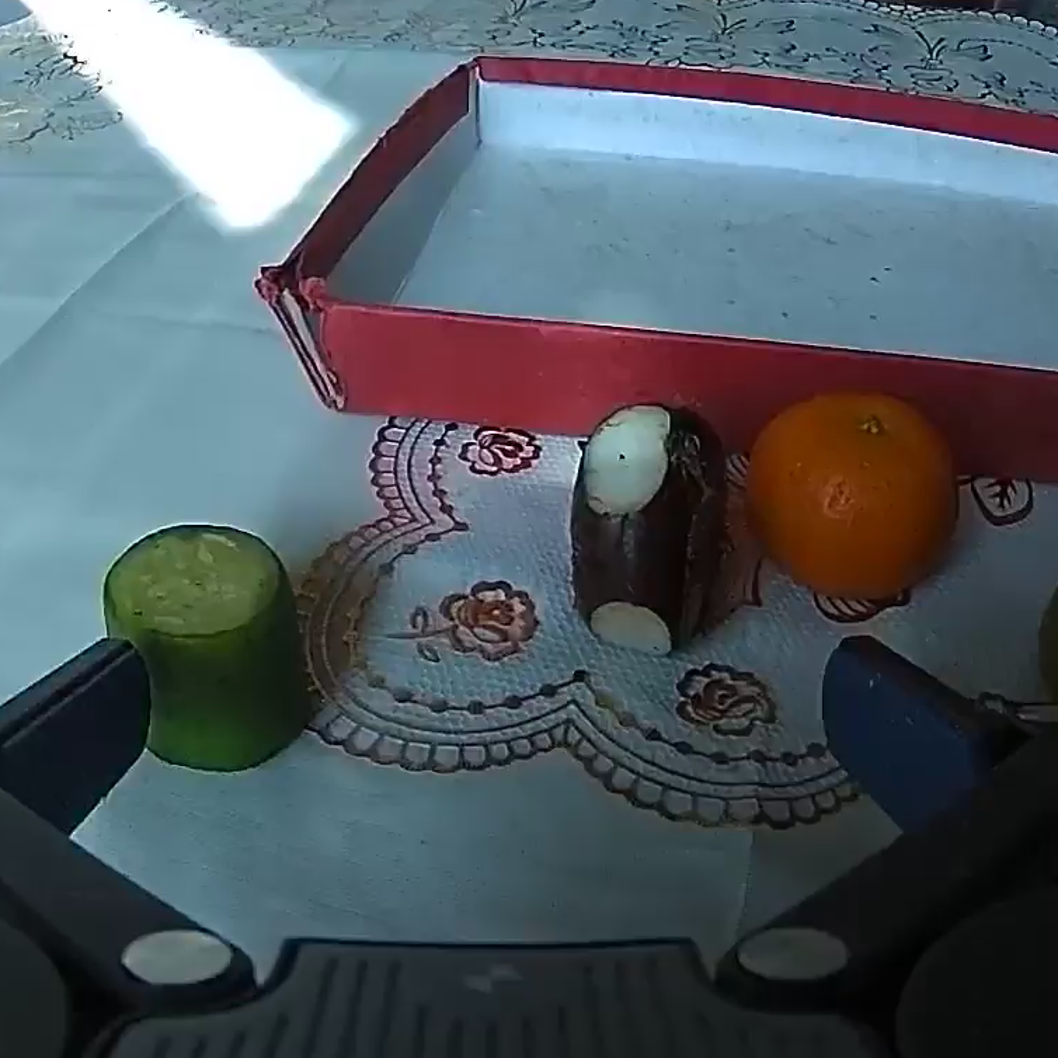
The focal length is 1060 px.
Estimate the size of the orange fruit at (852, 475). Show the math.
True size ≈ 3.9 cm
Edges: (852, 394), (852, 597)
Size in the image = 597 − 394 = 203 px
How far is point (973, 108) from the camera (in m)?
0.356
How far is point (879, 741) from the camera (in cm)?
11.6
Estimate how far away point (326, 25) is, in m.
0.567
